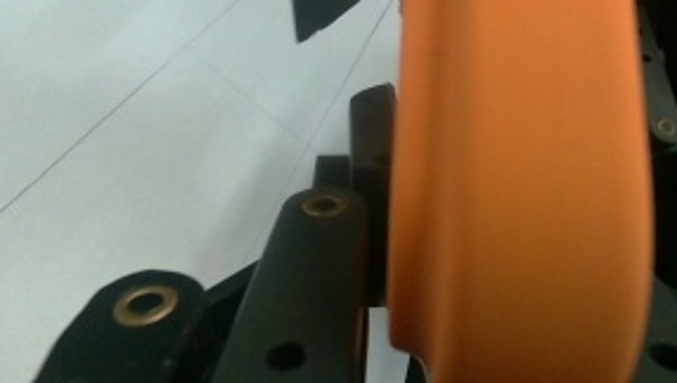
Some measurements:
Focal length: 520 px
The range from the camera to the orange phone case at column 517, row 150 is 50 millimetres.
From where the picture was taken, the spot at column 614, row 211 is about 49 millimetres away.
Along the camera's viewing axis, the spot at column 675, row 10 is 159 millimetres out.
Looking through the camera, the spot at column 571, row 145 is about 49 millimetres away.
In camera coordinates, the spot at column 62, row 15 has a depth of 260 millimetres.
